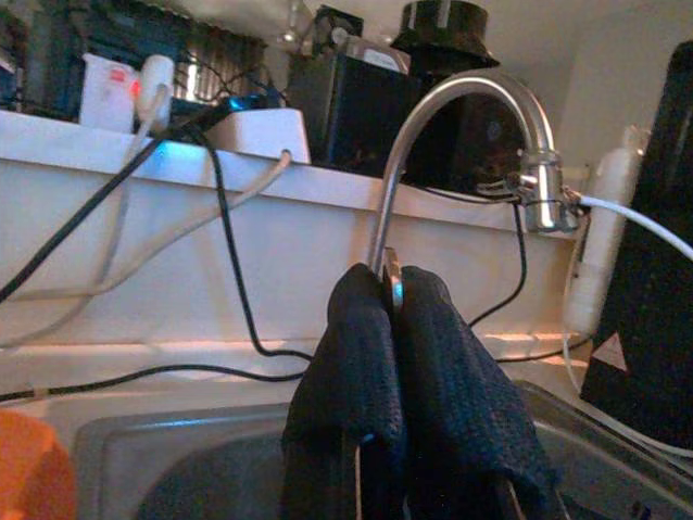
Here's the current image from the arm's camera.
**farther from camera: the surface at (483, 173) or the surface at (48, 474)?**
The surface at (483, 173) is the more distant one.

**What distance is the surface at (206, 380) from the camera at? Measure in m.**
The depth is 0.445 meters.

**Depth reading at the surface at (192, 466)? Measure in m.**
Somewhere near 0.350 meters.

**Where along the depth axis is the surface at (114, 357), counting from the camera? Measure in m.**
I'd say 0.410 meters.

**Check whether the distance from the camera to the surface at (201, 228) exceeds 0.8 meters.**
No

